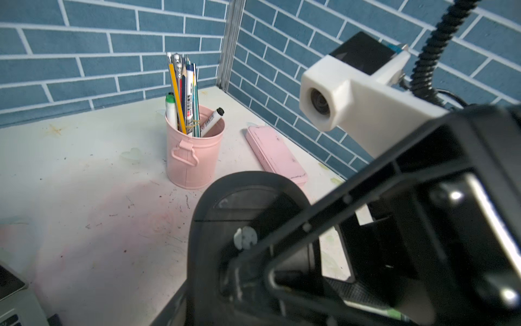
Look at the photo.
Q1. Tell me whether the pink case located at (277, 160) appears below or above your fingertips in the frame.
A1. Above

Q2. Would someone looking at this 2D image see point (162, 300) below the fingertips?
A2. Yes

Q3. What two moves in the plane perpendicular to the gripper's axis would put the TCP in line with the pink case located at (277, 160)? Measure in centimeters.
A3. Right 5.5 centimeters and down 8.1 centimeters

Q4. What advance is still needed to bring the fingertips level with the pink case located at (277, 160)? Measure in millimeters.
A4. About 340 millimeters

